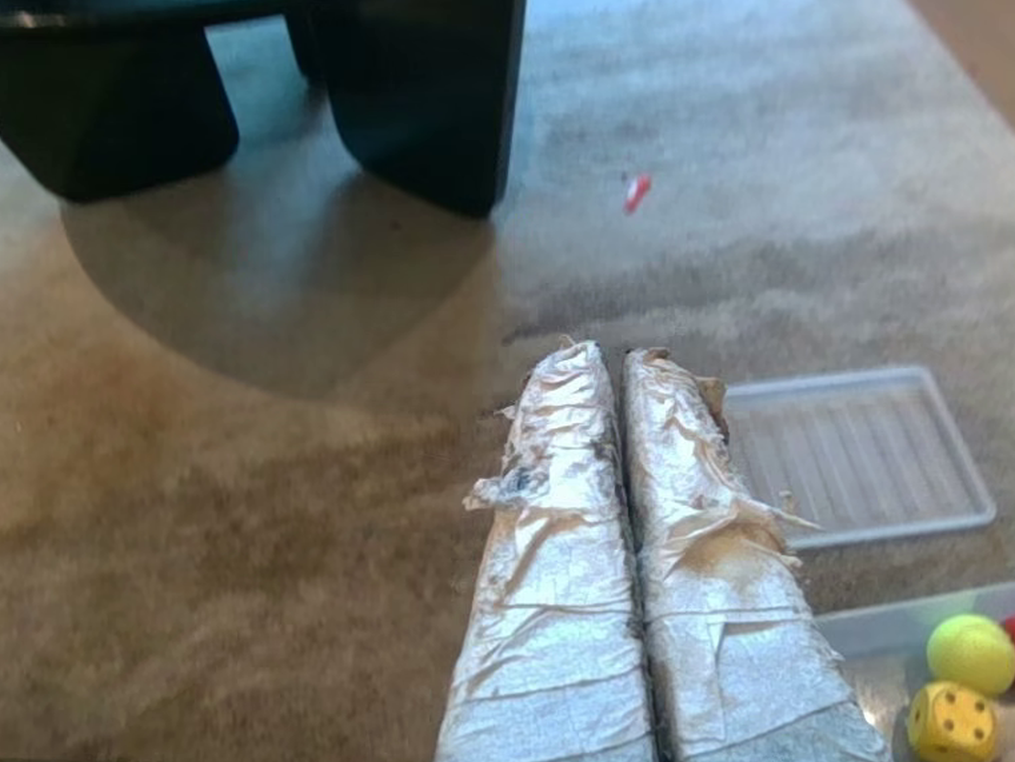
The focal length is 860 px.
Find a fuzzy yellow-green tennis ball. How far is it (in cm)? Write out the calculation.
Pixel: (971, 650)
Opposite edges: (963, 685), (985, 616)
Span in the image = sqrt((985 - 963)**2 + (685 - 616)**2) = 72 px
Physical span ~ 5.8 cm
Depth = focal length * physical span / span in the image = 860 * 5.8 / 72 = 69.3 cm
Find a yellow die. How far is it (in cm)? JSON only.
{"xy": [954, 723], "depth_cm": 64.5}
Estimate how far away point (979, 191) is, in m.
1.063
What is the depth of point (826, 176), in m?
1.083
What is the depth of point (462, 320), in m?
0.954
